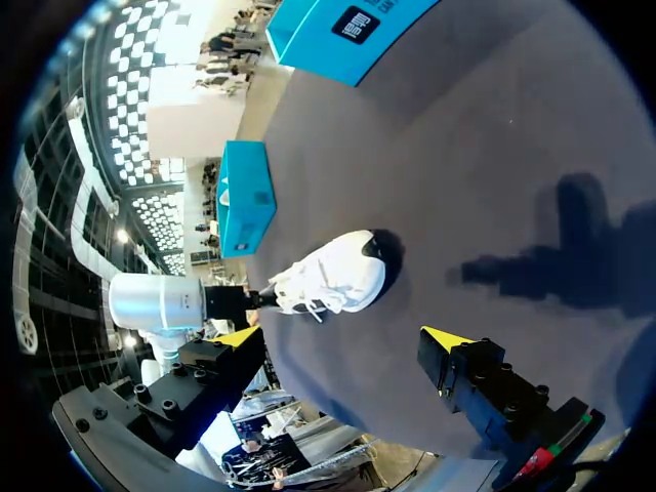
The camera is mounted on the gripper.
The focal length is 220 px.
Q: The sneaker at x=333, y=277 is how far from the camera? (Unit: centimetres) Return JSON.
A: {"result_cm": 27.8}
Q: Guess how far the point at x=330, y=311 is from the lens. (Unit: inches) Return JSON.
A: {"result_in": 16.9}
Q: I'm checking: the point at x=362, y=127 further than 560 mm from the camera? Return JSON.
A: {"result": false}
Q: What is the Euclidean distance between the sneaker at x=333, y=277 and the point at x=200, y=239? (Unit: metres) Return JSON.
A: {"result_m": 7.603}
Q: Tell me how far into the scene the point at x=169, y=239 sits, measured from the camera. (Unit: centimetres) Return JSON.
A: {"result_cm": 565.2}
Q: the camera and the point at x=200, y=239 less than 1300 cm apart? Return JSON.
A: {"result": true}
